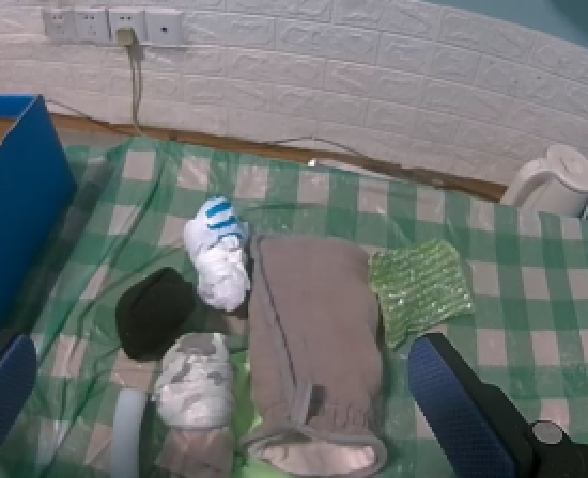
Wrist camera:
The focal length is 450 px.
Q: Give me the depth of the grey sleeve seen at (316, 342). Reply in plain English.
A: Somewhere near 31.1 centimetres.
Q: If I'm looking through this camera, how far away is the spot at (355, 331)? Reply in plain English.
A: 31.6 centimetres from the camera.
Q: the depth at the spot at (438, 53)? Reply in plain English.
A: The spot at (438, 53) sits about 75.5 centimetres away.
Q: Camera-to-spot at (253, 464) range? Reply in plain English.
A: Roughly 27.9 centimetres from the viewpoint.
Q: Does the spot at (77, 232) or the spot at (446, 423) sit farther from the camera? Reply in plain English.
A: The spot at (77, 232) sits farther back.
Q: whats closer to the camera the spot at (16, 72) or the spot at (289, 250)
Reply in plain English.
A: The closer one is the spot at (289, 250).
